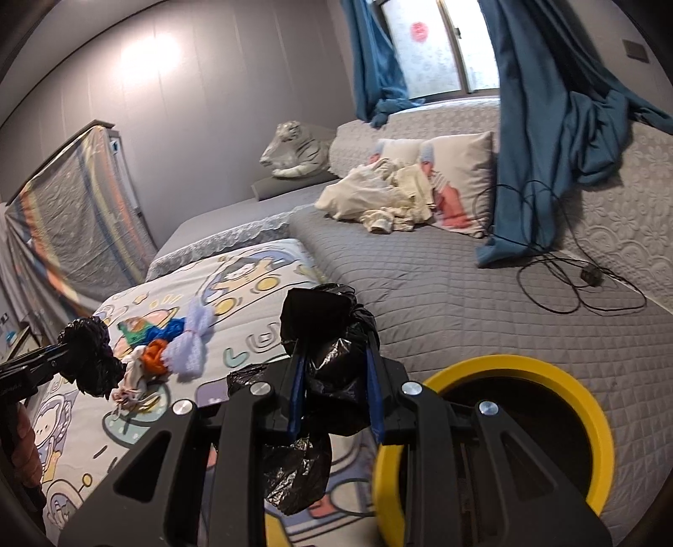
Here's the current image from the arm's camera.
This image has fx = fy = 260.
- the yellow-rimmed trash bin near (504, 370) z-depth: 24cm
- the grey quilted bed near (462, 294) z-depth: 53cm
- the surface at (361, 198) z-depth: 99cm
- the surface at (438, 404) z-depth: 7cm
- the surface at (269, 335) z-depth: 35cm
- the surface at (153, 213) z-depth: 195cm
